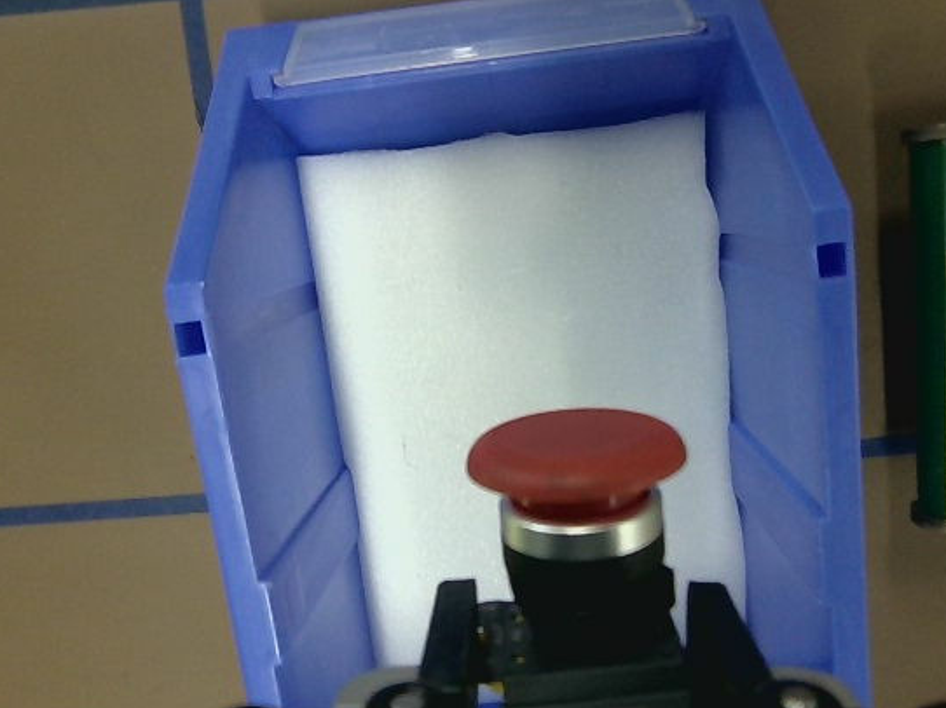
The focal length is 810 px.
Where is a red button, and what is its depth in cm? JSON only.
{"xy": [578, 492], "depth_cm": 15.3}
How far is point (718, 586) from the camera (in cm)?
15.3
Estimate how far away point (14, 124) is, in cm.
35.2
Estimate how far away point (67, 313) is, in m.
0.371
